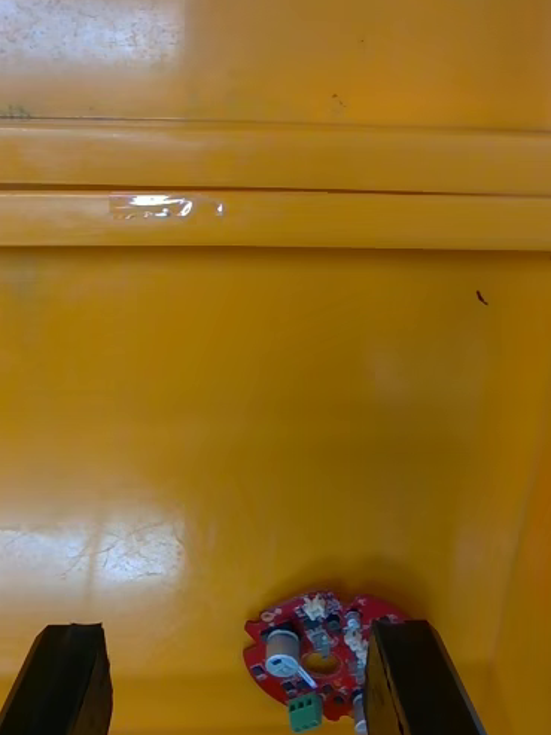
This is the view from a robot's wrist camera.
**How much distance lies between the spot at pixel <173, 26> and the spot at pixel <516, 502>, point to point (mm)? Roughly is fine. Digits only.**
249

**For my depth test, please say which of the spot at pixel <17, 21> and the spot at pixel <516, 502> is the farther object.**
spot at pixel <516, 502>

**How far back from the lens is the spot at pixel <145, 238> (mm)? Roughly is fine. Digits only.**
161

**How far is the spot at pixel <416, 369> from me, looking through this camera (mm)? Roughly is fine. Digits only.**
253

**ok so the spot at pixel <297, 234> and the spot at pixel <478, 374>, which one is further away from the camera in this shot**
spot at pixel <478, 374>

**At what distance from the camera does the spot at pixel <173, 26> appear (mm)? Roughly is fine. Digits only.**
200

